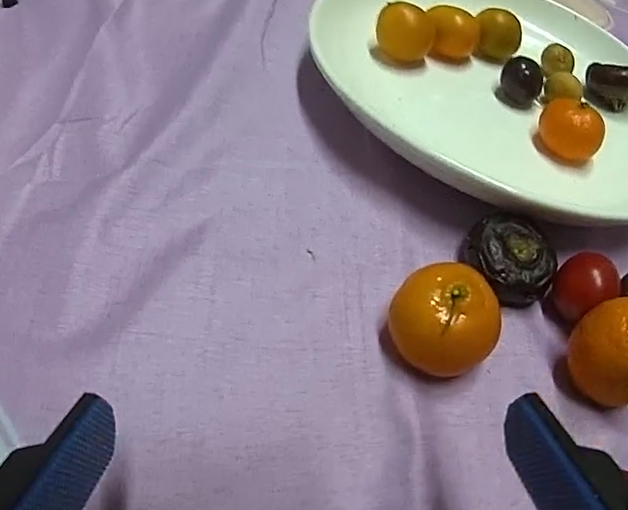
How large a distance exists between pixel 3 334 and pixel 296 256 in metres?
0.13

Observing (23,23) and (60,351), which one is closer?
(60,351)

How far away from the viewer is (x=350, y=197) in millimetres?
228

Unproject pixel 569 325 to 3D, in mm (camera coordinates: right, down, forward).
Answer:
(111, 30, 195)

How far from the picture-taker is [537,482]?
93mm

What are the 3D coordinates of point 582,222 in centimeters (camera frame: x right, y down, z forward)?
(12.0, -1.5, 20.0)

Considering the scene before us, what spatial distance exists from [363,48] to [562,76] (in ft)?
0.41

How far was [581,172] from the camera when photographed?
0.812 ft

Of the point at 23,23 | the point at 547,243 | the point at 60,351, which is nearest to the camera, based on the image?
the point at 60,351

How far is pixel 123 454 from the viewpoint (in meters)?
0.15

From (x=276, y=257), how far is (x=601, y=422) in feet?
0.49

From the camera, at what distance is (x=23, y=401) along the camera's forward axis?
153mm

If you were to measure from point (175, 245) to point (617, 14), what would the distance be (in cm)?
51.1

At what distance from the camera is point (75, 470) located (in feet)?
0.29

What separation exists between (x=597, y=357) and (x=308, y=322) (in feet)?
0.35

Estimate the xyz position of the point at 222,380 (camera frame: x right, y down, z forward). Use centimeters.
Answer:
(-3.2, 4.4, 16.9)

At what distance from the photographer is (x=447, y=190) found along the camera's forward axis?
23.7cm

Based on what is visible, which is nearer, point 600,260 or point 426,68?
point 600,260

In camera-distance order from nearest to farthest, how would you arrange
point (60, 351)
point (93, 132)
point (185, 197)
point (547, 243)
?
point (60, 351) < point (547, 243) < point (185, 197) < point (93, 132)

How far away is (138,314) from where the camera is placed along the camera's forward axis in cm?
18.0

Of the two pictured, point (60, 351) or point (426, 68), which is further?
point (426, 68)

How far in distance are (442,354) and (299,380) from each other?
0.05 m

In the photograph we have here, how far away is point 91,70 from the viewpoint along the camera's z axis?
27.6cm
